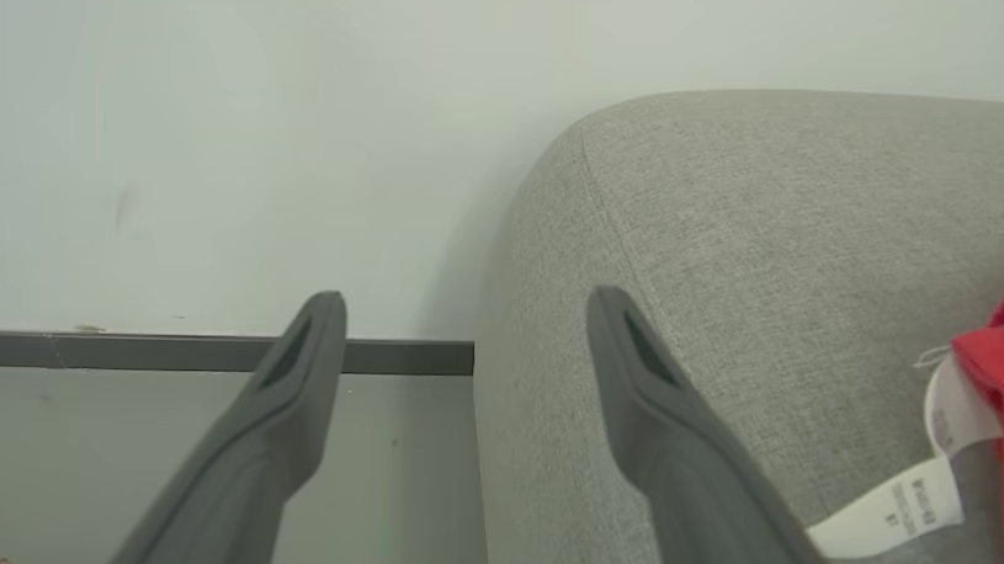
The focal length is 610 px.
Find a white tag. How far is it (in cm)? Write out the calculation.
Position in the image: (907, 506)
Endpoints: (860, 557), (985, 400)
Size in pixels = sqrt((985 - 860)^2 + (557 - 400)^2) = 201 px
True size: about 4.6 cm
Depth = focal length * true size / size in pixels = 610 * 4.6 / 201 = 14.0 cm
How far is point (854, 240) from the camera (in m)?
0.217
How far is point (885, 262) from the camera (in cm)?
20.5
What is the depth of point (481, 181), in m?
0.455
